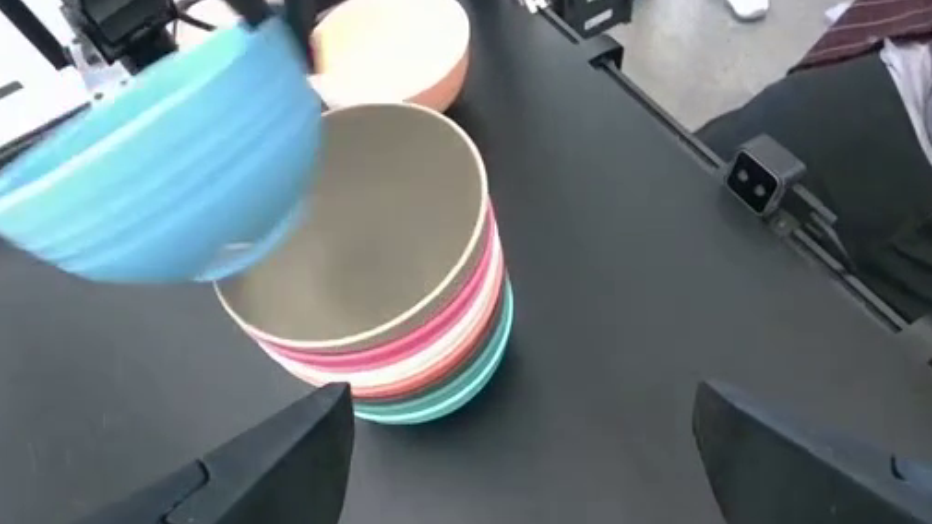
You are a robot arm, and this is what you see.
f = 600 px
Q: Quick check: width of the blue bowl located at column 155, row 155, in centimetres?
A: 11.6 centimetres
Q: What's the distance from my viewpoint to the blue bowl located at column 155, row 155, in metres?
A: 0.197 metres
